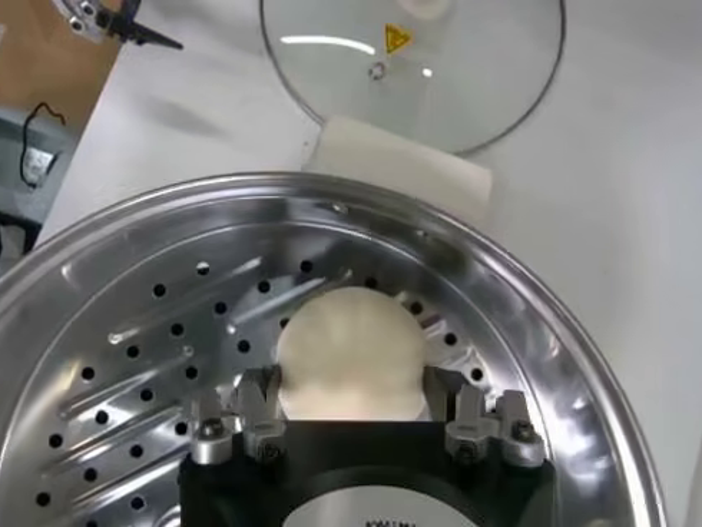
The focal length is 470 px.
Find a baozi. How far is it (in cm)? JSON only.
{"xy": [350, 351], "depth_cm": 22.7}
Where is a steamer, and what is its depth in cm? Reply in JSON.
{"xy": [537, 330], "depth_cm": 20.1}
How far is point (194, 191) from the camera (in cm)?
18.0
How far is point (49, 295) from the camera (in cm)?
19.6
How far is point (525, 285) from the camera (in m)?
0.18
